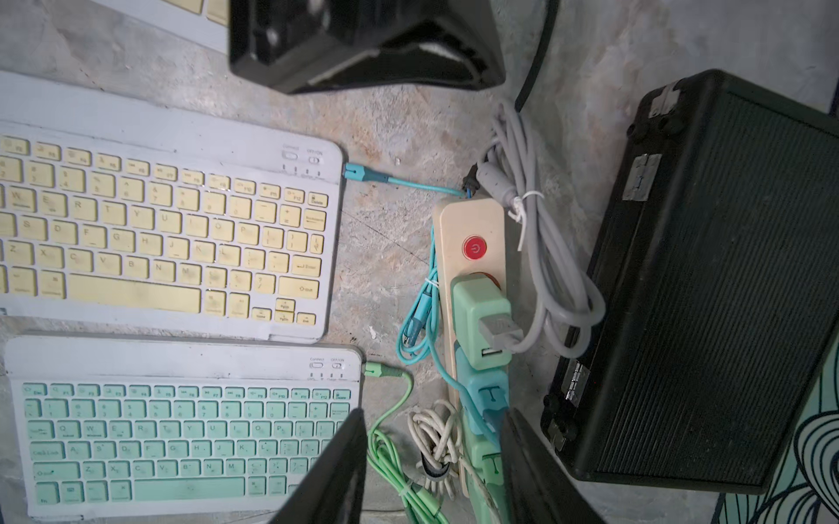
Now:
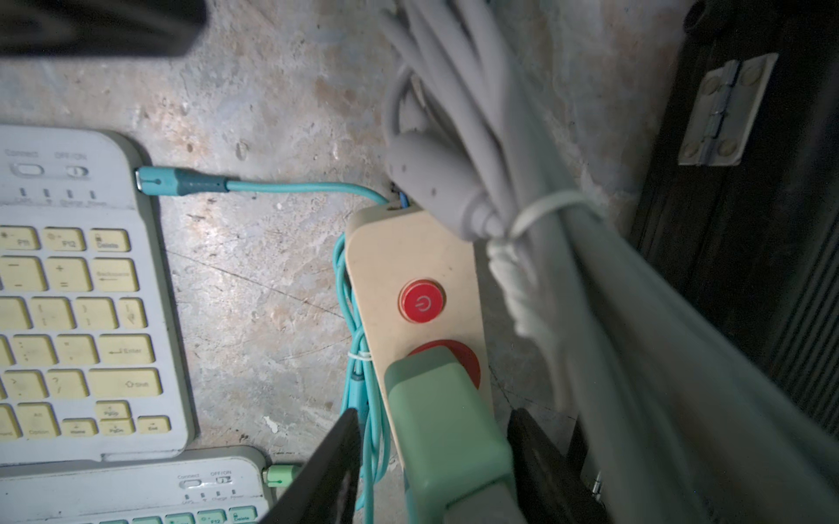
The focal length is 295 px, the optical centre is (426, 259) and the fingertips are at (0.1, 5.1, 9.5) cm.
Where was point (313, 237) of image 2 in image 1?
[423, 215]
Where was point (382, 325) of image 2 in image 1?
[452, 257]
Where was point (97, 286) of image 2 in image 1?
[302, 224]
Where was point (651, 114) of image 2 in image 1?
[611, 173]
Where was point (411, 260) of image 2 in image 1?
[472, 223]
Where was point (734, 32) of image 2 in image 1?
[647, 141]
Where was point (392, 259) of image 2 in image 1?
[463, 221]
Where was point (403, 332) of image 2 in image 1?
[463, 263]
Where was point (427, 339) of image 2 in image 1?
[474, 270]
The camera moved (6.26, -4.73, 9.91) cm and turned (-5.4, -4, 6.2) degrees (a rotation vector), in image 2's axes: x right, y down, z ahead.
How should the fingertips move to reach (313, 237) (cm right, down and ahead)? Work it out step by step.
In image 1: (423, 215)
Lens distortion: small
Without the rotation = (423, 215) rotated by (5.4, 4, -6.2) degrees = (437, 186)
Disparity in x = 437 − 313 = 124 px
Pixels from centre = 437 − 426 = 11 px
Depth = (focal length × move right − pixels from centre × move ahead) / disparity = (295 × 6.26 − 11 × 9.91) / 124 = (1846.7 − 109.01) / 124 = 1737.69 / 124 = 14.0 cm
Right of the camera = (x − centre x) × depth / focal length = (313 − 426) × 14.0 / 295 = -5.4 cm
Down from the camera = (y − centre y) × depth / focal length = (237 − 259) × 14.0 / 295 = -1.0 cm
From the fingertips = (right, down, depth) − fingertips = (-5.4, -1.0, 14.0) − (0.1, 5.1, 9.5) = (-5.5, -6.1, 4.5) cm
If I closed now, would that point be between the fingertips? no
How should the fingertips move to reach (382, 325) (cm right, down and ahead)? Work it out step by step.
In image 1: (452, 257)
Lens distortion: small
Without the rotation = (452, 257) rotated by (5.4, 4, -6.2) degrees = (471, 225)
Disparity in y = 225 − 325 = -100 px
Pixels from centre = 225 − 259 = -34 px
Depth = (focal length × move down − pixels from centre × move ahead) / disparity = (295 × (-4.73) − (-34) × 9.91) / (-100) = (-1395.35 − (-336.94)) / (-100) = -1058.41 / (-100) = 10.6 cm
Right of the camera ≈ -1.6 cm
Down from the camera ≈ 2.2 cm
From the fingertips = (right, down, depth) − fingertips = (-1.6, 2.2, 10.6) − (0.1, 5.1, 9.5) = (-1.7, -2.9, 1.1) cm
If I closed now, would that point be between the fingertips? no
